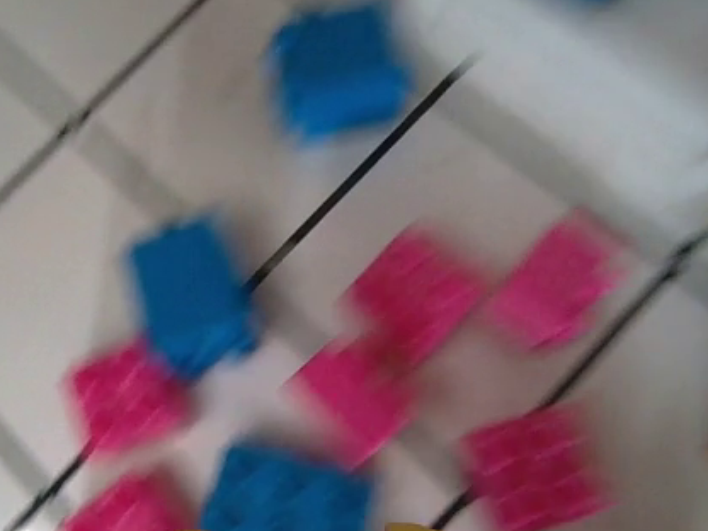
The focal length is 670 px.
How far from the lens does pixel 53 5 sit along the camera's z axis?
276mm

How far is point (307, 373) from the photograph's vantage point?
192mm

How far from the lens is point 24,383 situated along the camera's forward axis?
8.90 inches

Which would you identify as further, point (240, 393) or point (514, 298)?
point (240, 393)

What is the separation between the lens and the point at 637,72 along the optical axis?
0.203 m

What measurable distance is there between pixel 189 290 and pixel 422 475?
93mm

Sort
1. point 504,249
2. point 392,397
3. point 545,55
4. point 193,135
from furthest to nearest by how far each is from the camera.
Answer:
1. point 193,135
2. point 504,249
3. point 545,55
4. point 392,397

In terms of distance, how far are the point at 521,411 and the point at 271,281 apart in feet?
0.305

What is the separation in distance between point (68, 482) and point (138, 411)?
0.135 ft

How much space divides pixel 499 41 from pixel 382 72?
0.120 feet

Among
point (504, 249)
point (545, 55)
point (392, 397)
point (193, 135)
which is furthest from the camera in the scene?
point (193, 135)

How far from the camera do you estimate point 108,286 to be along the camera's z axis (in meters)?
0.236

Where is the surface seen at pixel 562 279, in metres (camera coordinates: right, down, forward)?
(0.058, 0.004, 0.197)

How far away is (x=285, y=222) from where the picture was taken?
0.241 m

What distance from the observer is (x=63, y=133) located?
257 millimetres

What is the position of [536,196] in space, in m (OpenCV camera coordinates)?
(0.062, -0.023, 0.239)

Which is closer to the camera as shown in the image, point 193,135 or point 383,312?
point 383,312

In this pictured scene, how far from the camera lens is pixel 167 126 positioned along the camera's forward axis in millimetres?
255

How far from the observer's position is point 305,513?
19.2 cm

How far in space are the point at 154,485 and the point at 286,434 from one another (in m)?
0.046

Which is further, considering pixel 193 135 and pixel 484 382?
pixel 193 135

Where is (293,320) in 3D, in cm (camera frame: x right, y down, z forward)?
(-2.1, 1.9, 22.9)

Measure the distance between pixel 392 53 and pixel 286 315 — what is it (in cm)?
9.2
